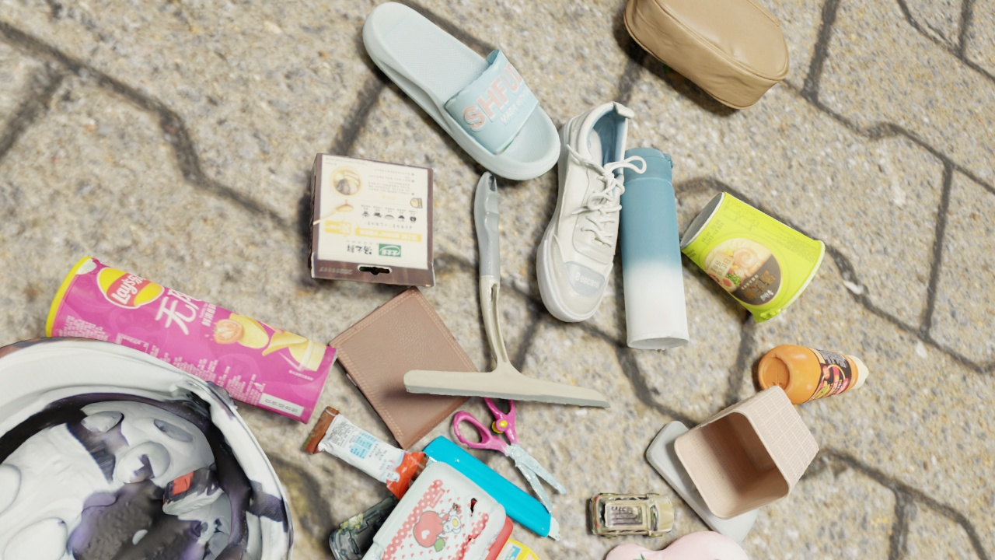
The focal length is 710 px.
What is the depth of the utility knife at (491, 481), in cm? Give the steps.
Opposite edges: (427, 445), (559, 535)
True size parallel to the image plane ≈ 14.9 cm
Apparent size = √((559 - 427)² + (535 - 445)²) = 160 px
Depth = focal length · true size / apparent size = 710 · 14.9 / 160 = 66.1 cm
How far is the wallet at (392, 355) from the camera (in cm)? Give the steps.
Opposite edges: (366, 315), (442, 421)
True size parallel to the image plane ≈ 12.1 cm
Apparent size = √((442 - 366)² + (421 - 315)²) = 130 px
Depth = focal length · true size / apparent size = 710 · 12.1 / 130 = 66.1 cm
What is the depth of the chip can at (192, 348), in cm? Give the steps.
Opposite edges: (57, 292), (323, 390)
True size parallel to the image plane ≈ 23.2 cm
Apparent size = √((323 - 57)² + (390 - 292)²) = 283 px
Depth = focal length · true size / apparent size = 710 · 23.2 / 283 = 58.2 cm
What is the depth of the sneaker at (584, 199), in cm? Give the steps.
Opposite edges: (613, 102), (570, 323)
True size parallel to the image plane ≈ 23.2 cm
Apparent size = √((613 - 570)² + (323 - 102)²) = 225 px
Depth = focal length · true size / apparent size = 710 · 23.2 / 225 = 73.2 cm
